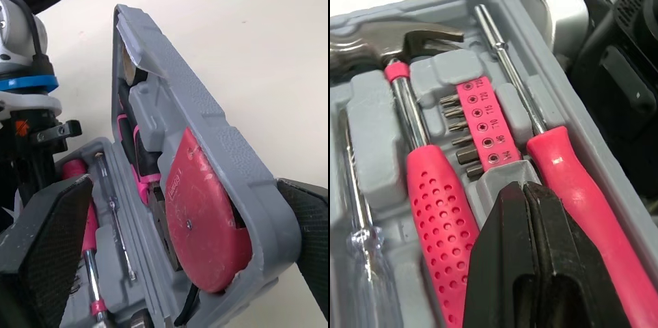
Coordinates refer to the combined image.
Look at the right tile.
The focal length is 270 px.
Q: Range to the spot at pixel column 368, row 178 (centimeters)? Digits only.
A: 10.2
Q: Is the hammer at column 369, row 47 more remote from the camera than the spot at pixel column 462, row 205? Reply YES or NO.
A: YES
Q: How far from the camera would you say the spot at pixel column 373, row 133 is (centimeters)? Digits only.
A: 10.7
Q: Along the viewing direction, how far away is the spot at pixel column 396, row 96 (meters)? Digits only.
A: 0.119
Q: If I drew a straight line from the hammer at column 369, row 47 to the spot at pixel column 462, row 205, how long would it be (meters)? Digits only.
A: 0.091
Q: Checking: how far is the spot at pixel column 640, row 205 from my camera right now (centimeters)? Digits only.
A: 9.6
